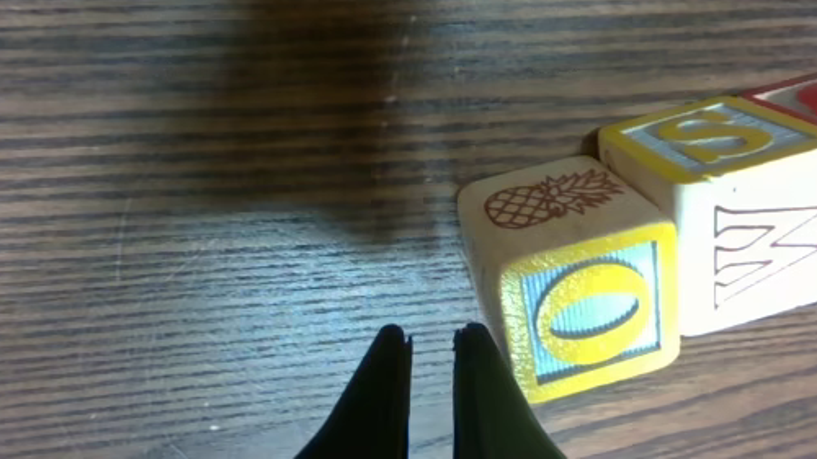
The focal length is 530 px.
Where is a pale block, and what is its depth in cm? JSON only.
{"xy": [734, 165], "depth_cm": 8.4}
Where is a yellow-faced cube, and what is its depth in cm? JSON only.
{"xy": [571, 245], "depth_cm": 8.3}
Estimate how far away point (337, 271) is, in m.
0.111
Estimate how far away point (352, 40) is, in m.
0.095
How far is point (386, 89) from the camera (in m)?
0.099
